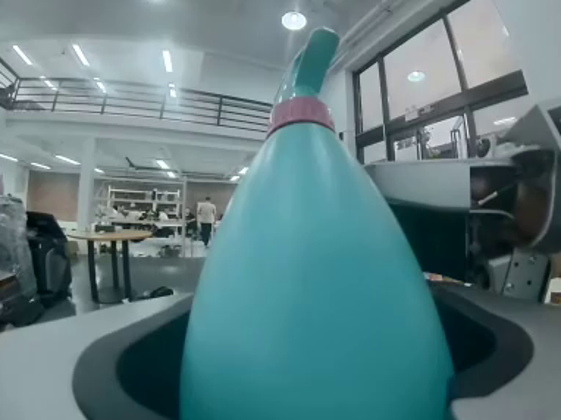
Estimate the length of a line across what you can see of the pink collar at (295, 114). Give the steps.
Physical span ≈ 2.7 cm
Endpoints: (270, 118), (328, 111)
Span in pixels = √((328 − 270)² + (118 − 111)²) = 58 px
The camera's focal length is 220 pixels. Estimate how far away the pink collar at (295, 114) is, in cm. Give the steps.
Distance from the camera = focal length × physical span ÷ span in pixels = 220 × 2.7 ÷ 58 = 10.2 cm
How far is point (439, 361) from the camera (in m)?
0.046
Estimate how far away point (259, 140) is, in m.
4.515
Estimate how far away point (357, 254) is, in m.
0.056
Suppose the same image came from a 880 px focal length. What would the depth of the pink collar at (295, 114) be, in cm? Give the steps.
Distance from the camera = focal length × physical span ÷ span in pixels = 880 × 2.7 ÷ 58 = 41.0 cm
